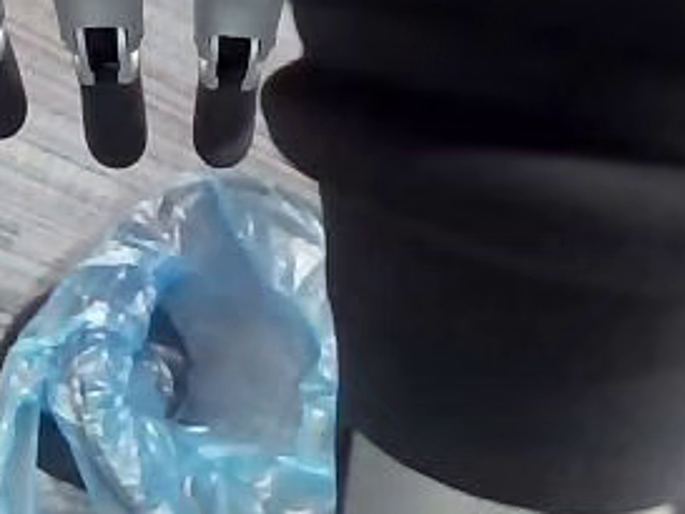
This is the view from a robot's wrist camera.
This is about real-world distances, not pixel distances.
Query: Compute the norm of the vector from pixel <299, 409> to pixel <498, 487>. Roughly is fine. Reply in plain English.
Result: approx 41 centimetres
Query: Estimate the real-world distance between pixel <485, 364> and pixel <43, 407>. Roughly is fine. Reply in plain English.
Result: Around 35 centimetres.
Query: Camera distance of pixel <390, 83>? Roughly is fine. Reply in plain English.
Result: 6 centimetres from the camera.
